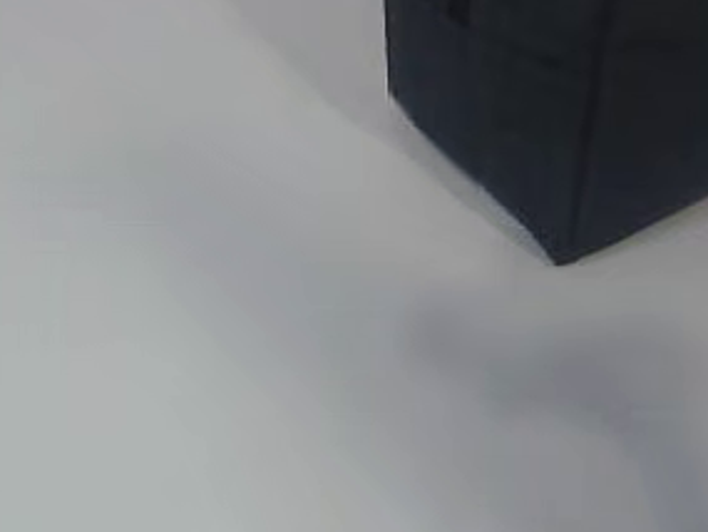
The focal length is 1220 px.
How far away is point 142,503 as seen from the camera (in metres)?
0.46

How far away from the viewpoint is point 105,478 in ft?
1.52

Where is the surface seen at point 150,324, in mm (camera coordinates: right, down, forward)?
(-86, 25, 510)

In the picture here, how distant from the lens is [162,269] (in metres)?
0.53

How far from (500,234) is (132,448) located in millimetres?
177

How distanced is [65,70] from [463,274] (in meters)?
0.24

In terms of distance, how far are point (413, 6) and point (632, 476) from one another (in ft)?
0.64

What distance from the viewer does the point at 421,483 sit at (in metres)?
0.45

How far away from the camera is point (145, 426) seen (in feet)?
1.57

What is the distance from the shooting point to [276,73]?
0.60 meters

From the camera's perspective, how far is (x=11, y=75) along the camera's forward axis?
617mm

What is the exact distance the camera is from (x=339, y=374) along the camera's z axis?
48.4 cm

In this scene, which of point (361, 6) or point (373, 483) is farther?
point (361, 6)

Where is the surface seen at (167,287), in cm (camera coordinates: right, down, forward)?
(-8.0, 0.9, 52.1)

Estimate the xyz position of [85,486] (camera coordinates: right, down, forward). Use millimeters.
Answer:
(-103, 85, 463)

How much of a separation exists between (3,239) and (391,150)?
0.588ft

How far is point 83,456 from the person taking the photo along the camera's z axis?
1.549 ft

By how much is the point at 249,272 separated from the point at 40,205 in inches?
4.32

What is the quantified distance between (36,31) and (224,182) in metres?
0.16
